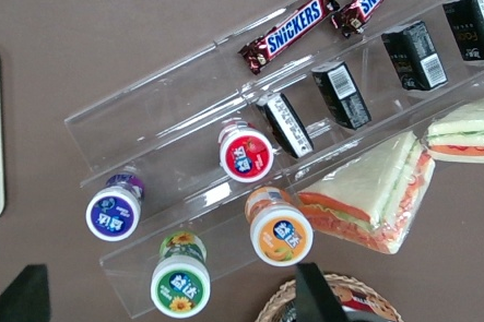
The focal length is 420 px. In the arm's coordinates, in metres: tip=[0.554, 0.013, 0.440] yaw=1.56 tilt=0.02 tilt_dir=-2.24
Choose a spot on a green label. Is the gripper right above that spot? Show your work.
Green label: pixel (179, 290)
Spot straight below the gripper: (201, 123)
Gap right in the image: about -0.018 m
Gap up in the image: about -0.127 m
Image right, in the arm's axes = (cos(yaw), sin(yaw)) = (cos(1.56), sin(1.56)) = (0.011, 1.000)
Image up, in the arm's axes = (-sin(yaw), cos(yaw)) = (-1.000, 0.011)
Move = gap right * image right + gap up * image up = -0.018 * (0.011, 1.000) + (-0.127) * (-1.000, 0.011) = (0.127, -0.019) m
Goal = tip + move = (0.554, 0.013) + (0.127, -0.019) = (0.681, -0.006) m
Distance to move = sqrt(0.127^2 + (-0.019)^2) = 0.128 m
Lined up (within 0.02 m)? 0.128 >= 0.02, so no
